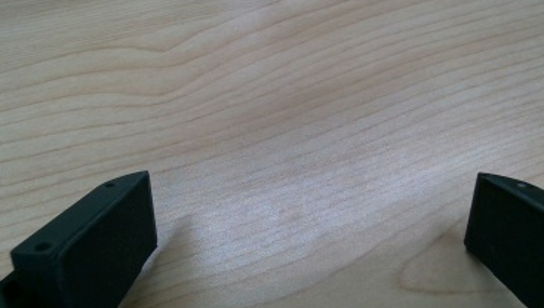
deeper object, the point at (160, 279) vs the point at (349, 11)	The point at (349, 11)
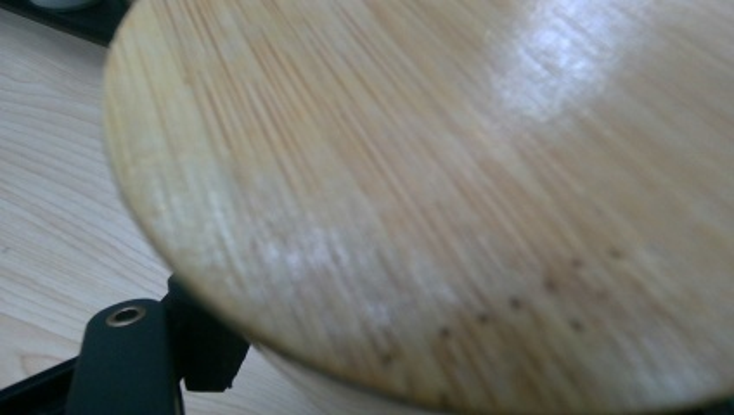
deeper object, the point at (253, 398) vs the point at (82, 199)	The point at (82, 199)
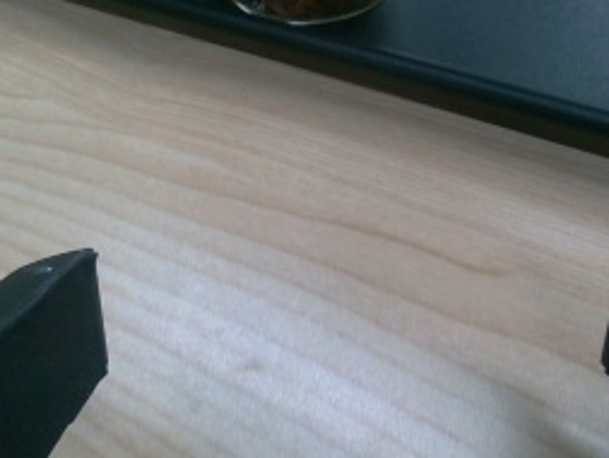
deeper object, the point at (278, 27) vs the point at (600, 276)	The point at (278, 27)
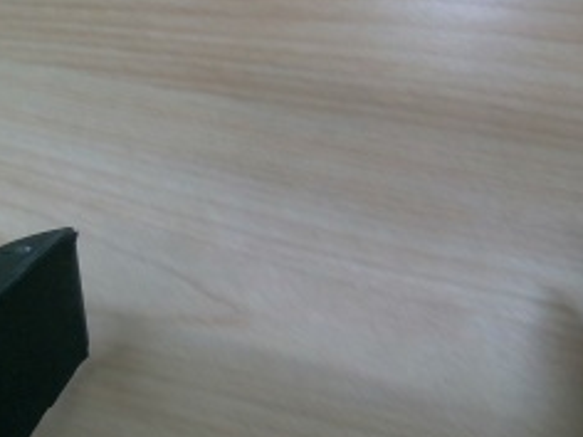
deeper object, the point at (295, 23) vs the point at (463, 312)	The point at (295, 23)
